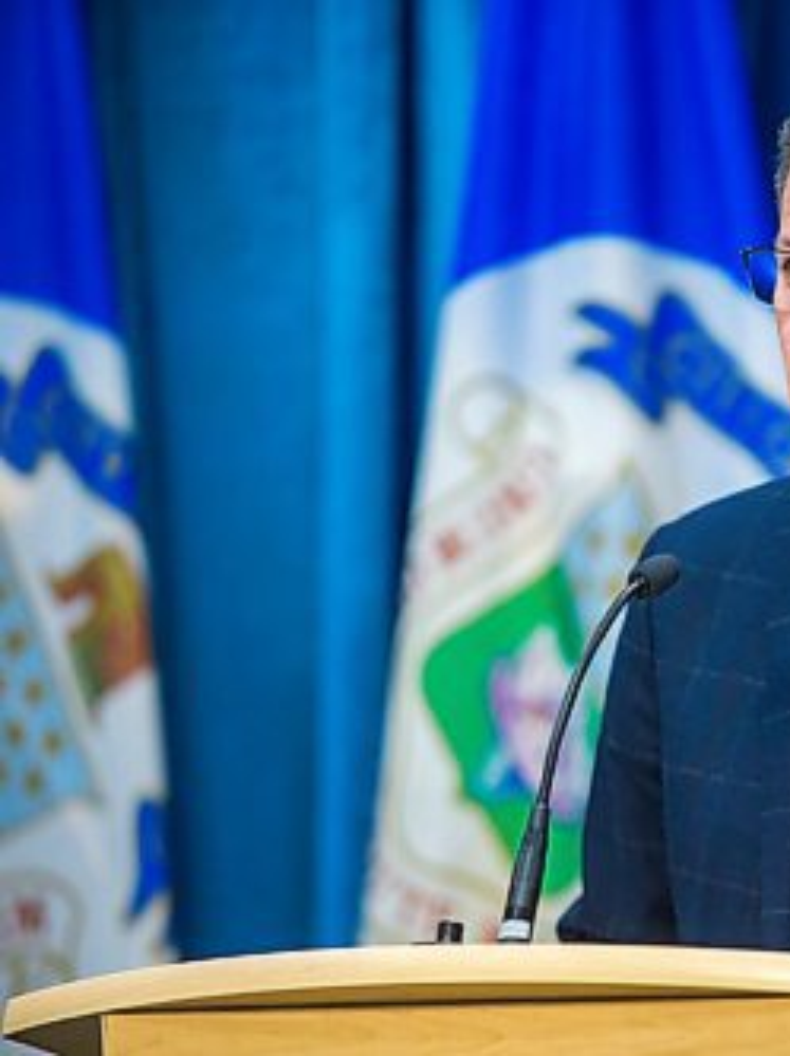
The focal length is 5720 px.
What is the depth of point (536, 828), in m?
4.79
